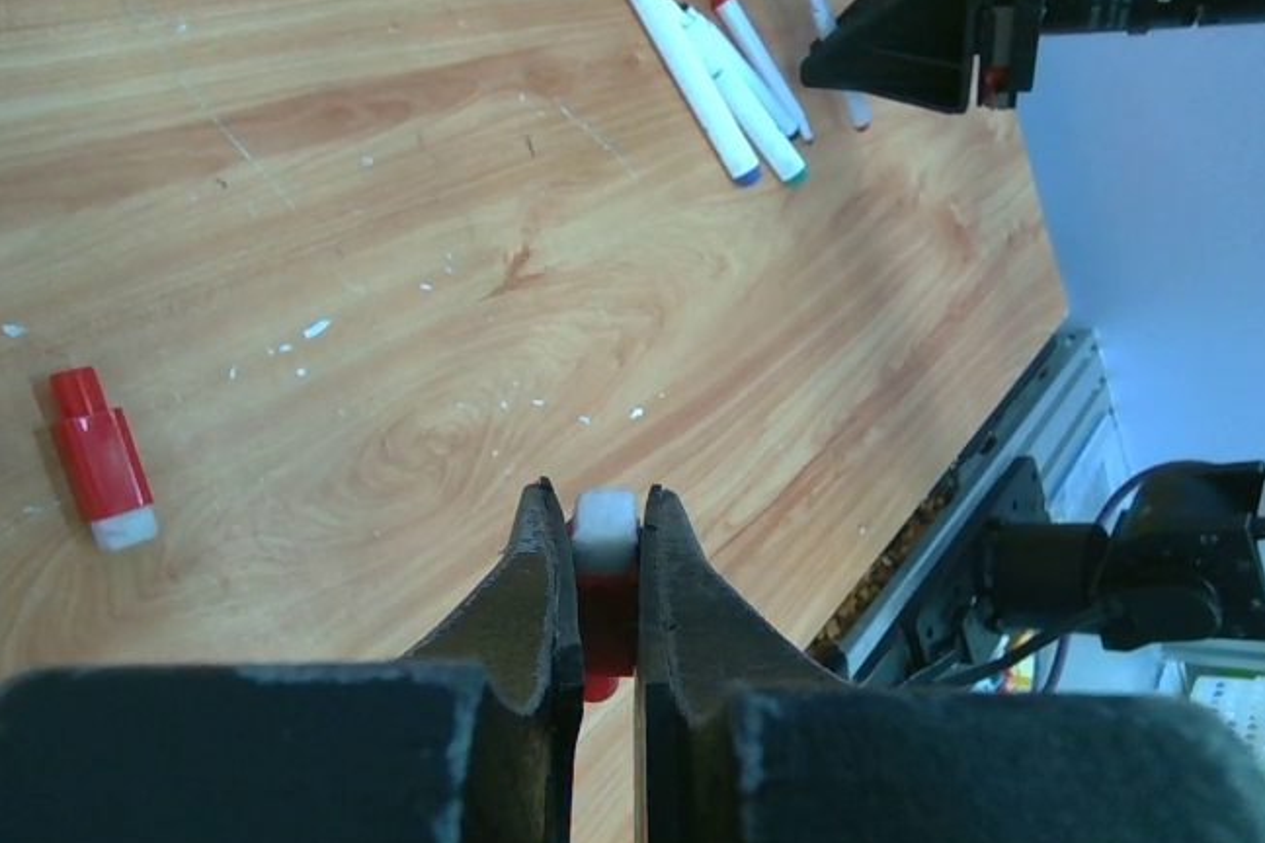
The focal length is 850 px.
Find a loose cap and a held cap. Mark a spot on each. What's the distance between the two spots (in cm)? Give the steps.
Loose cap: pixel (102, 459), depth ≈ 18.5 cm
Held cap: pixel (608, 559), depth ≈ 11.1 cm
Difference across the image ≈ 11.3 cm
Depth difference = 18.5 − 11.1 = 7.4 cm
Total distance = √(difference across the image² + depth difference²) = √(11.3² + 7.4²) = 13.5 cm
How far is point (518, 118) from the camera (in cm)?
29.1
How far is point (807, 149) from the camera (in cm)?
41.8
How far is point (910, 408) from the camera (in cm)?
46.7
